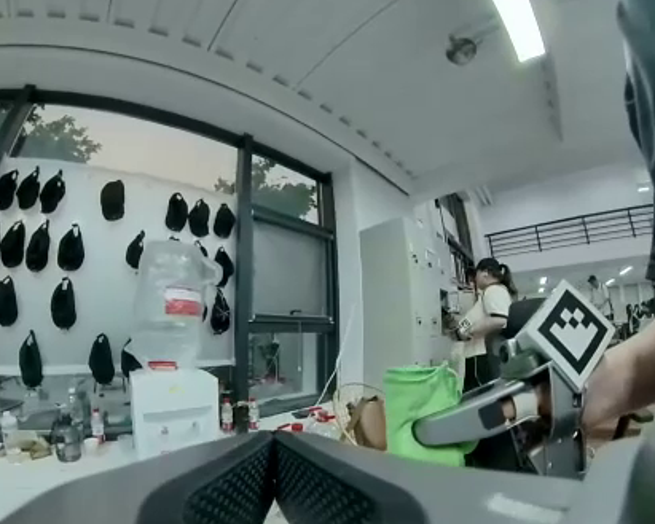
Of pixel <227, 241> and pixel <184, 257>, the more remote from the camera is pixel <227, 241>.
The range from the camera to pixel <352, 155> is 2.43 m.
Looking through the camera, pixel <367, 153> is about 2.54 m away.
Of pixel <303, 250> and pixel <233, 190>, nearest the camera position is pixel <233, 190>.
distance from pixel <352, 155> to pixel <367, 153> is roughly 0.21 m
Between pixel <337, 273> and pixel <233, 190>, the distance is 1.11 m.
